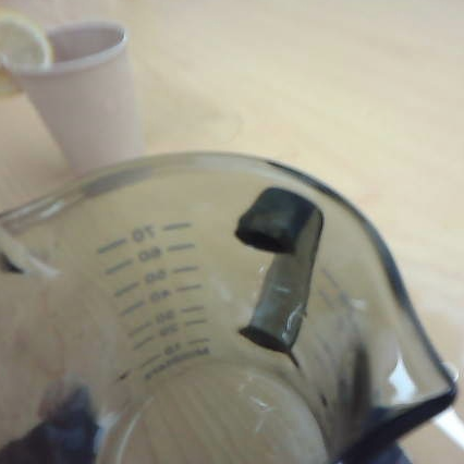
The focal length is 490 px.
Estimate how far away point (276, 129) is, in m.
0.396
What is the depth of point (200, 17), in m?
0.614
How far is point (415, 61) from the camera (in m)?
0.469
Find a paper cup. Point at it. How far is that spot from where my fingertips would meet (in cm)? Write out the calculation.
Where the fingertips would meet: pixel (215, 393), depth ≈ 9.6 cm
Paper cup: pixel (83, 94), depth ≈ 30.3 cm
Ahead = object depth - fingertip depth = 30.3 - 9.6 = 20.7 cm
Right of the fingertips ≈ -10.0 cm
Down from the fingertips ≈ -10.2 cm
Total distance = √(ahead² + right² + down²) = √(20.7² + (-10.0)² + (-10.2)²) = 25.2 cm
